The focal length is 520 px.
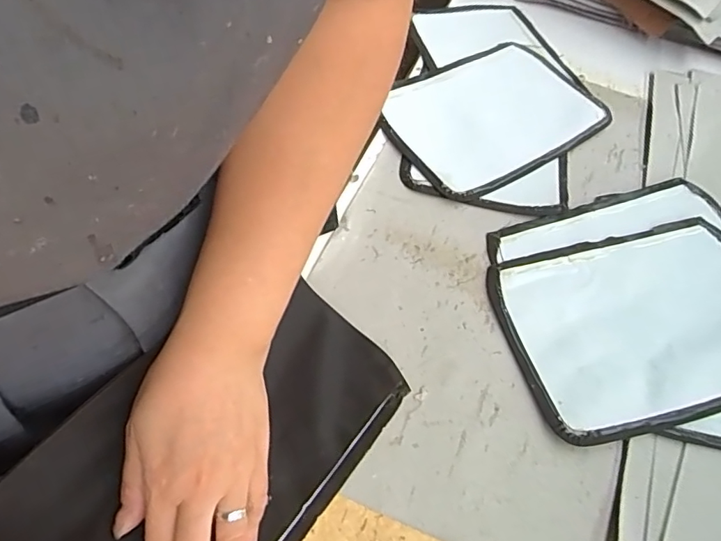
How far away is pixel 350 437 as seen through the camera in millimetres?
338

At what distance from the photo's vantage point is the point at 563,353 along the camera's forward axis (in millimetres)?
374

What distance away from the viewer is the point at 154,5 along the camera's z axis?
0.12 meters

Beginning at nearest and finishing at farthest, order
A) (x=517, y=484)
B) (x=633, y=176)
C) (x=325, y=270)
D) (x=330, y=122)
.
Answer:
(x=330, y=122), (x=517, y=484), (x=325, y=270), (x=633, y=176)

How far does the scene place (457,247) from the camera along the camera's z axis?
431 mm

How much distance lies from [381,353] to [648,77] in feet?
1.46

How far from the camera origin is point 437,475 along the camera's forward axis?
0.33 m

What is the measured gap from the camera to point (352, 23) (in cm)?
24.3

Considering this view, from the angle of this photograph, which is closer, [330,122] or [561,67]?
[330,122]

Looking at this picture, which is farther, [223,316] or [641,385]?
[641,385]

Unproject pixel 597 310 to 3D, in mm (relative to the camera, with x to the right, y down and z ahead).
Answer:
(181, 31, 395)

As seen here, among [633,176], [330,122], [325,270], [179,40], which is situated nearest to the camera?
[179,40]

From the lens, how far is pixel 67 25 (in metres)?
0.11

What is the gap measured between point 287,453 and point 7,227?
0.24 metres

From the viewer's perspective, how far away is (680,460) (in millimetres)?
337

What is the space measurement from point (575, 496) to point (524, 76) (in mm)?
426

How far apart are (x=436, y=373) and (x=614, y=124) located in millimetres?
337

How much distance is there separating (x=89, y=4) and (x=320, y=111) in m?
0.15

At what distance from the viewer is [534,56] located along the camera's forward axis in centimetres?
57.5

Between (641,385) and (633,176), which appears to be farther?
(633,176)

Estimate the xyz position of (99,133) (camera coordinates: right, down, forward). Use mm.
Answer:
(-65, -34, 131)

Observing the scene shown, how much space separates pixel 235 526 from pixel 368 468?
92 millimetres

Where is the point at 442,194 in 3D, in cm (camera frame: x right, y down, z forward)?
(7.2, -6.6, 45.6)
